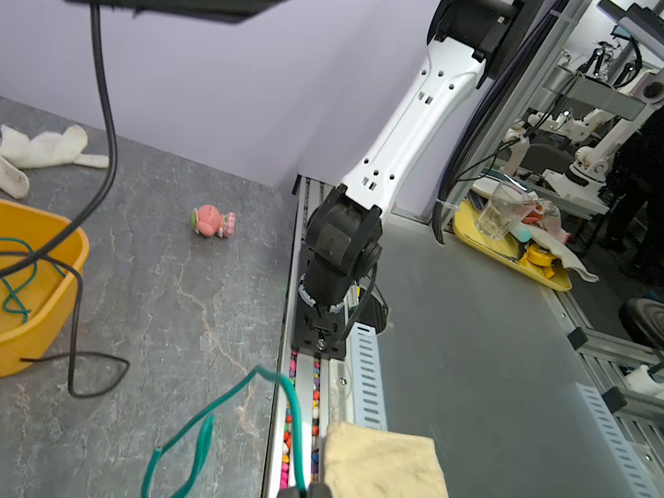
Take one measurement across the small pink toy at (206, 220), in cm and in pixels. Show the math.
Actual size ≈ 6.0 cm
Opposite edges: (190, 219), (234, 222)
Size in the image = √((234 - 190)² + (222 - 219)²) = 44 px
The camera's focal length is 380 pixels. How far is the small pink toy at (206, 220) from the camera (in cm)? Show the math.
Distance = focal length · actual size / size in the image = 380 · 6.0 / 44 = 51.8 cm
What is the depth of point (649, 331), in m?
1.002
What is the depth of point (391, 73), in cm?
63.9
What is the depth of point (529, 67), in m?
0.587
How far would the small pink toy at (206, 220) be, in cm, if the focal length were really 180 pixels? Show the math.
Distance = focal length · actual size / size in the image = 180 · 6.0 / 44 = 24.5 cm
